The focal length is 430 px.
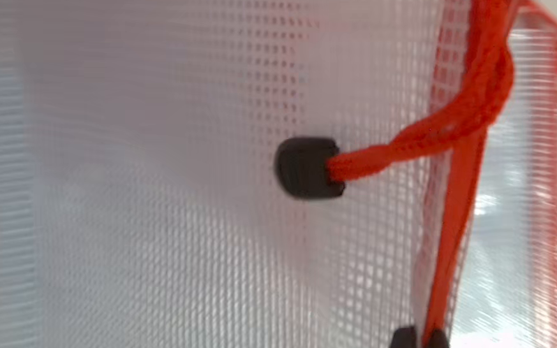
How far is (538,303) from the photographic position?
0.683ft

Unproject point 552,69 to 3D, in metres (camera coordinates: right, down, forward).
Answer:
(0.138, -0.049, 0.187)

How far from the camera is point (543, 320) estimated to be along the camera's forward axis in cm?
21.0

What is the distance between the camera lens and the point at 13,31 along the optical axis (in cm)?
19.1

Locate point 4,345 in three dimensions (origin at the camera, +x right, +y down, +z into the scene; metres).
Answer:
(-0.097, 0.058, 0.211)

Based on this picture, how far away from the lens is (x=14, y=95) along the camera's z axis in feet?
0.638

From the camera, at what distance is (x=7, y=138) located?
19.7 cm

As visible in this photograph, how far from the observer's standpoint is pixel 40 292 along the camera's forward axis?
20.6cm

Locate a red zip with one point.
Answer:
[457, 211]

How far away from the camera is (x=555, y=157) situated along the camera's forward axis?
195 mm

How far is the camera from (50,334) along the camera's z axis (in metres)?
0.208
